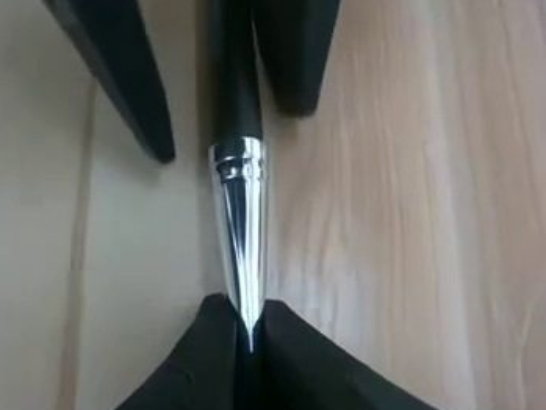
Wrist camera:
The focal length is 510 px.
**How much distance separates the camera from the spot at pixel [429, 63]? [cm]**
13.7

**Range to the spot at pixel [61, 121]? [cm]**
11.2

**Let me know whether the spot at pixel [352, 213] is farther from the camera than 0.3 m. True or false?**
False

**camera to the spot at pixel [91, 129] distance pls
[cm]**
11.3

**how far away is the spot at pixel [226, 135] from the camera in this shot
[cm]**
10.7

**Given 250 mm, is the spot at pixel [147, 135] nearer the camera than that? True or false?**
True

